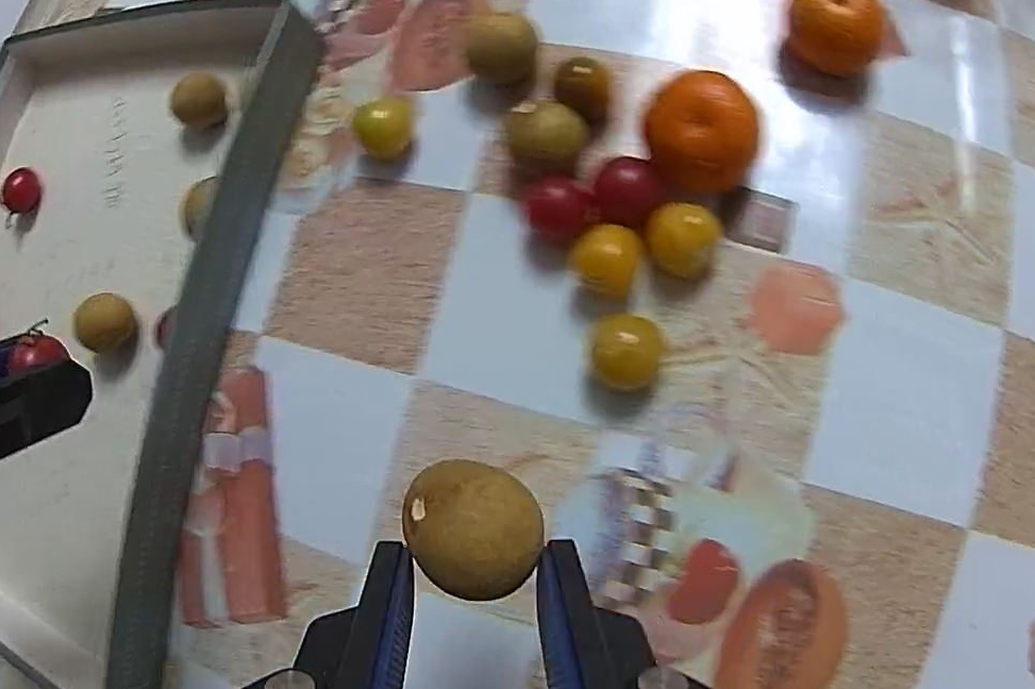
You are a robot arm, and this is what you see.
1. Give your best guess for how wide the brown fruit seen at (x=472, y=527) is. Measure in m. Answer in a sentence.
The physical width of the brown fruit seen at (x=472, y=527) comes out to 0.025 meters.
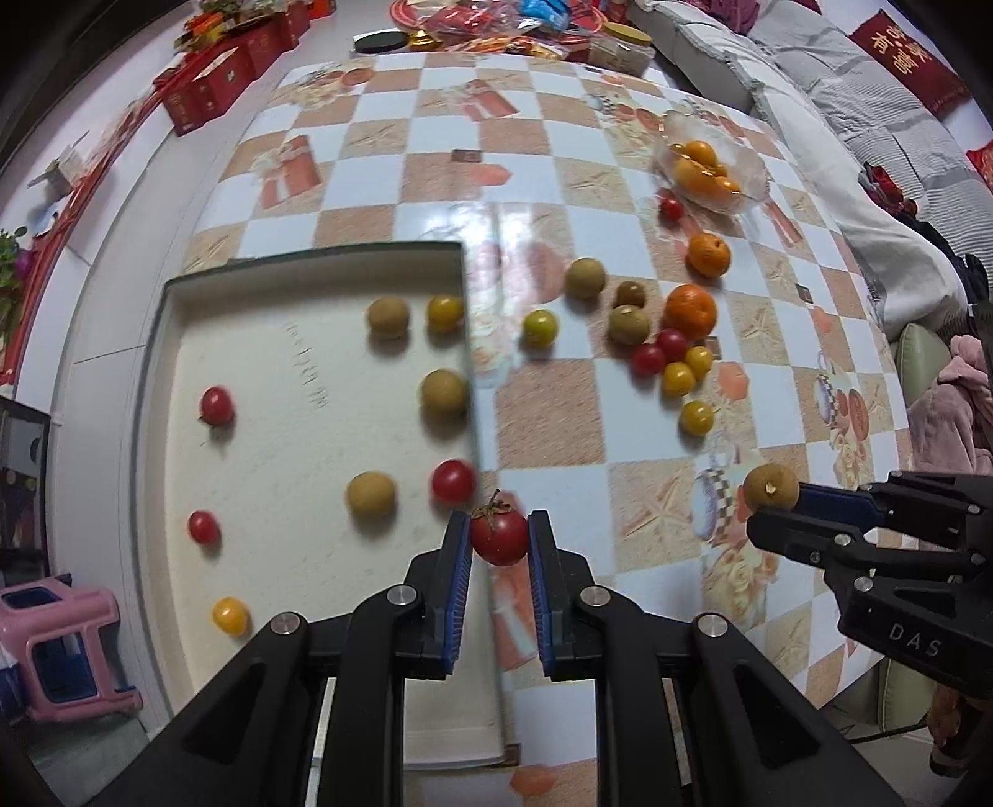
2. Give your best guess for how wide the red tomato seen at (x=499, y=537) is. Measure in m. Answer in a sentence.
The physical width of the red tomato seen at (x=499, y=537) comes out to 0.021 meters.
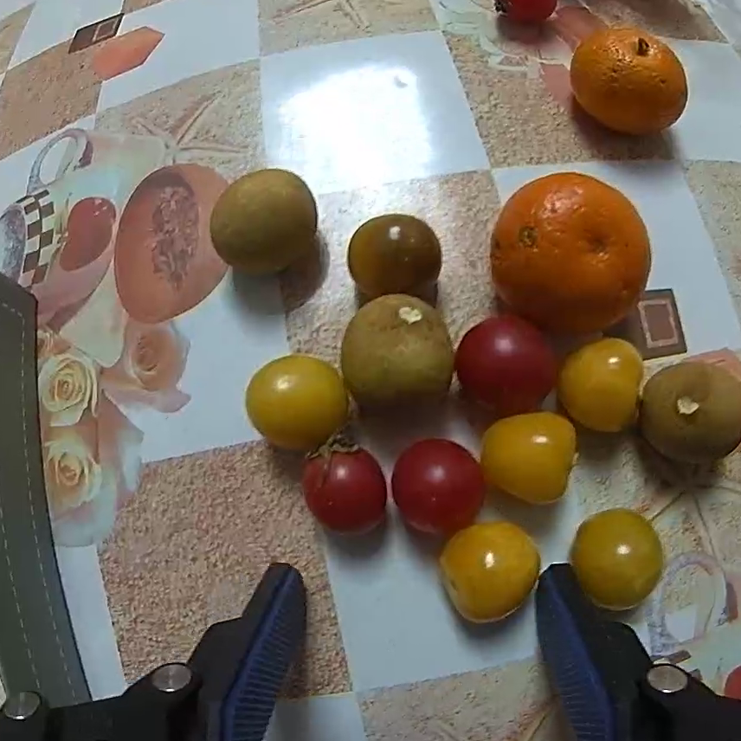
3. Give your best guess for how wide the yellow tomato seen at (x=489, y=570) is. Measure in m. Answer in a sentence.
The physical width of the yellow tomato seen at (x=489, y=570) comes out to 0.022 meters.
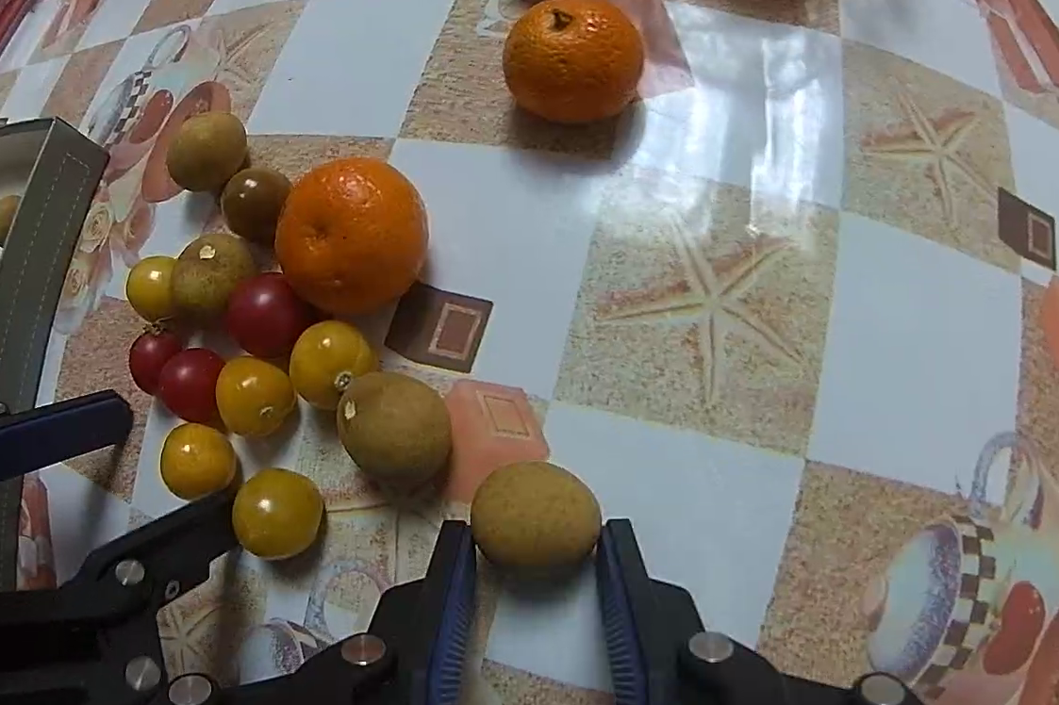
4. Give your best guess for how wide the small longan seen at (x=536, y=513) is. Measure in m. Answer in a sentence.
The physical width of the small longan seen at (x=536, y=513) comes out to 0.027 meters.
